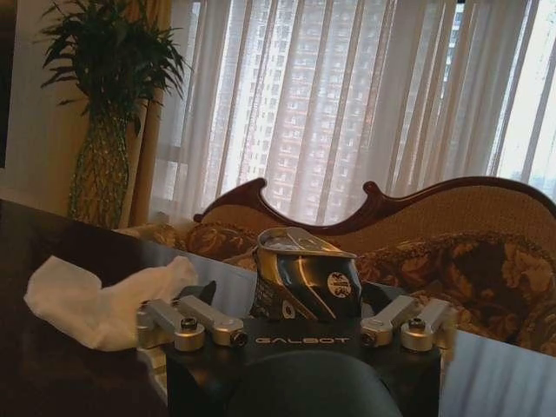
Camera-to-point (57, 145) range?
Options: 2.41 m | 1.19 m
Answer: 2.41 m
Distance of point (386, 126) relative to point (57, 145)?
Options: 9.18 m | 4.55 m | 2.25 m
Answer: 2.25 m
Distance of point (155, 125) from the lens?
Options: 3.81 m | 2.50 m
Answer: 2.50 m
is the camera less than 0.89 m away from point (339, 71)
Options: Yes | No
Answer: No
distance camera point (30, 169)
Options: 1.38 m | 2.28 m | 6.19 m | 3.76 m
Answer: 2.28 m
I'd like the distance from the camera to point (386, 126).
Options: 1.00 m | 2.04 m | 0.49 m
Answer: 2.04 m
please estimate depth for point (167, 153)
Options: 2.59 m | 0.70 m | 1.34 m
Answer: 2.59 m
